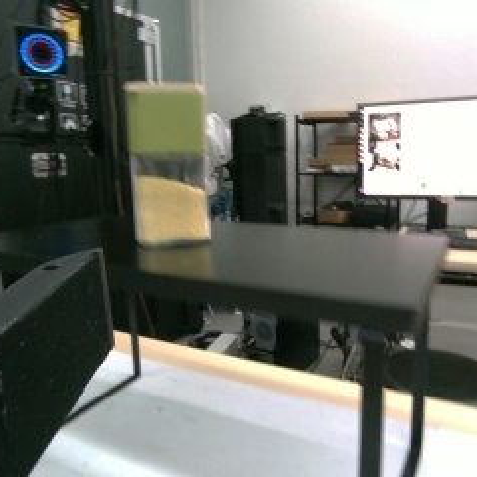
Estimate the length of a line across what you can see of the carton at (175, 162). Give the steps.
Physical span: about 5.5 cm
Endpoints: (132, 164), (204, 161)
Span in pixels = sqrt((204 - 132)^2 + (164 - 161)^2) = 72 px
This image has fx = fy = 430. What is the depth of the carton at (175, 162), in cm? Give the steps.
Depth = focal length * physical span / span in pixels = 430 * 5.5 / 72 = 32.8 cm
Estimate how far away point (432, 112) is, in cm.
156.1
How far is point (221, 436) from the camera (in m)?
0.45
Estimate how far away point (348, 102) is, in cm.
317.8
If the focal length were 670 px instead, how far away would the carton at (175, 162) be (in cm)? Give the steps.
Depth = focal length * physical span / span in pixels = 670 * 5.5 / 72 = 51.2 cm
